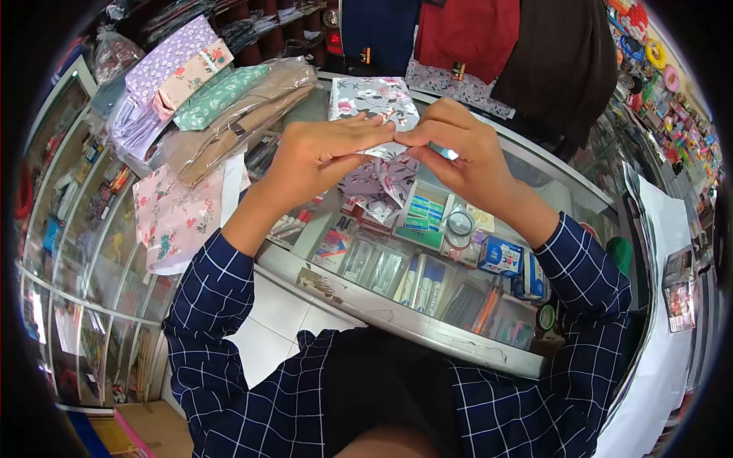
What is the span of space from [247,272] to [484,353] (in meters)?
0.26

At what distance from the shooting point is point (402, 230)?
473 millimetres

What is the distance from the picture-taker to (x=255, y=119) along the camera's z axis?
29.5 centimetres

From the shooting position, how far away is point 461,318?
1.350 feet

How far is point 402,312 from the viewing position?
0.22 meters

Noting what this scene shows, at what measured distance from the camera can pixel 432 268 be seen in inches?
18.03

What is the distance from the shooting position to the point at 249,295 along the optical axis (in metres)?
0.23

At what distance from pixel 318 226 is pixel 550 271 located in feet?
0.86

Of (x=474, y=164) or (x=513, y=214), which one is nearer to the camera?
(x=474, y=164)

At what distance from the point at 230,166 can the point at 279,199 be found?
167 mm

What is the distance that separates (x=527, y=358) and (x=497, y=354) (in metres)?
0.04

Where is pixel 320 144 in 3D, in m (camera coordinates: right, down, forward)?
(-0.040, -0.071, 0.169)

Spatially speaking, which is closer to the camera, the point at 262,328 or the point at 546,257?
the point at 546,257

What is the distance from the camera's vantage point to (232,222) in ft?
0.68

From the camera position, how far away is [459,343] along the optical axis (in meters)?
0.21

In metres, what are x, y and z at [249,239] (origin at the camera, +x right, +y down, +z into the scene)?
(-0.120, 0.003, 0.208)

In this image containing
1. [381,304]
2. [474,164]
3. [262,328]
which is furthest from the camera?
[262,328]

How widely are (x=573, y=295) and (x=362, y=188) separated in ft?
0.89

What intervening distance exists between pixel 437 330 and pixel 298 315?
1.12 m

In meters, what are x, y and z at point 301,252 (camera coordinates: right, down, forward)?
(-0.079, 0.017, 0.252)

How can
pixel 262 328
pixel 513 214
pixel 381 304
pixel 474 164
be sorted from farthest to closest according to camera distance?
pixel 262 328
pixel 381 304
pixel 513 214
pixel 474 164

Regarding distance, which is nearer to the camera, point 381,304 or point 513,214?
point 513,214

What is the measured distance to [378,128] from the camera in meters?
0.20
